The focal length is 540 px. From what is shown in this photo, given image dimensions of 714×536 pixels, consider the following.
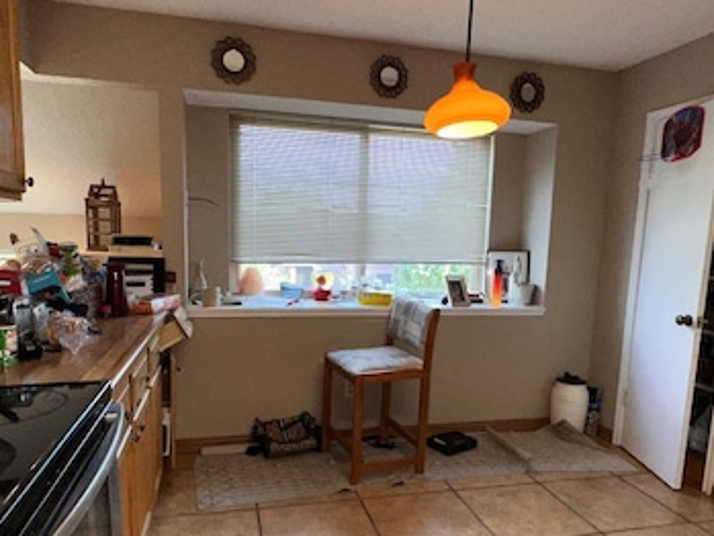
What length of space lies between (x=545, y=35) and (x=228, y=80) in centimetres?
163

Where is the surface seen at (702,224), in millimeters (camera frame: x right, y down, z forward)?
(1649, -192, 2617)

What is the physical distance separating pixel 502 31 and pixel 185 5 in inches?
60.8

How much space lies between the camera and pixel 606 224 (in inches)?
137

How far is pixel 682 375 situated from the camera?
8.82ft

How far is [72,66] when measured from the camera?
8.57 feet

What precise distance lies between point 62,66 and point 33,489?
7.67 feet

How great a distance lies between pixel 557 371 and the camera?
3527 millimetres

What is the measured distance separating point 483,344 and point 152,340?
204cm

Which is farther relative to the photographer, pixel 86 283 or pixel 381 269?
pixel 381 269

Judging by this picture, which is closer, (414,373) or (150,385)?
(150,385)

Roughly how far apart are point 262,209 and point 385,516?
6.17ft

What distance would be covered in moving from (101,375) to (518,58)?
2.86 m

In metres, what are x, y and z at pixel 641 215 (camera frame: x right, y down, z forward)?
(1.60, -0.27, 3.08)

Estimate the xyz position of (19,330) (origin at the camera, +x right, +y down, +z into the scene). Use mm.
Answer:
(-1044, 203, 1651)

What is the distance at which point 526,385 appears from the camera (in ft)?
11.4

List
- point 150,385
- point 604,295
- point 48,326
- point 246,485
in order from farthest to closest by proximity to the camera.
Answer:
point 604,295, point 246,485, point 150,385, point 48,326

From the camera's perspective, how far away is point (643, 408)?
9.77 feet

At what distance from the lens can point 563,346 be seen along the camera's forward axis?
352 centimetres

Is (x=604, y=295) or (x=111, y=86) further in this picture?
(x=604, y=295)

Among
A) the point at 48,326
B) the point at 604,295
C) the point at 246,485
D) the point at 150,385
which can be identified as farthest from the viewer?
the point at 604,295

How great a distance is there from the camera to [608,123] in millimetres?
3470

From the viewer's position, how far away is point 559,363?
352cm
